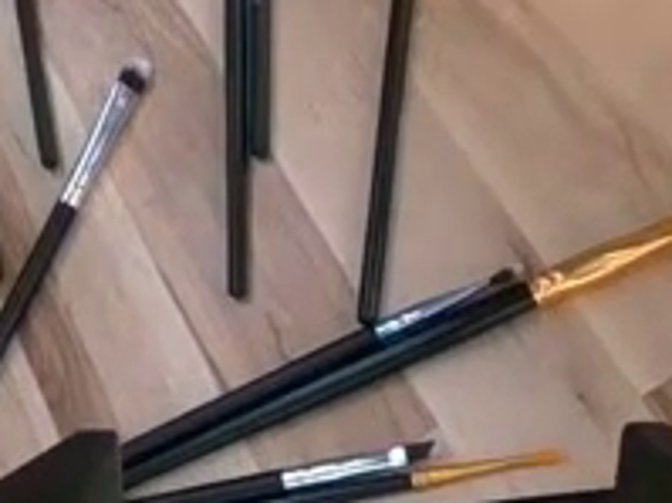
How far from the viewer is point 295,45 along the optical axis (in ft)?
1.06

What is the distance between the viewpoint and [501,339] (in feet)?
0.90

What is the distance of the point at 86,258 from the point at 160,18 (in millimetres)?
81

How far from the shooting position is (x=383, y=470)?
263mm

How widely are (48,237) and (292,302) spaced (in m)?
0.08

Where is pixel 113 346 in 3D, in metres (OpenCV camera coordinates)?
(-0.061, 0.026, 0.297)

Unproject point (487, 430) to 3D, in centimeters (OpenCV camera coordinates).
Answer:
(3.6, 4.3, 26.5)

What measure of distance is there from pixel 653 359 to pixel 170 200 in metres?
0.14

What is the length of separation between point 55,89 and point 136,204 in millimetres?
53

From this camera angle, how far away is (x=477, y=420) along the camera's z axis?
26.7 cm

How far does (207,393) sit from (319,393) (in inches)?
1.24

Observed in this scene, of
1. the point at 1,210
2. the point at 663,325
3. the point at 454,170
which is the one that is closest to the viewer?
the point at 663,325

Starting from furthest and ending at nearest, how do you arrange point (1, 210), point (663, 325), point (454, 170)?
point (1, 210), point (454, 170), point (663, 325)

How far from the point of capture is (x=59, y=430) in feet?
0.95

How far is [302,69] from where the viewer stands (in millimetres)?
320

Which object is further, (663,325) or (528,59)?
(528,59)

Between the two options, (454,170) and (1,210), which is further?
(1,210)

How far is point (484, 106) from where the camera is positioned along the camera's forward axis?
0.30 metres

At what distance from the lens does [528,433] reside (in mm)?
263

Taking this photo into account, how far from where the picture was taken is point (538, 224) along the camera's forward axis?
0.28 metres

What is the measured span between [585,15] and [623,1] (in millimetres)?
10

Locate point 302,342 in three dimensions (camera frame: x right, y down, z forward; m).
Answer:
(-0.009, 0.024, 0.285)
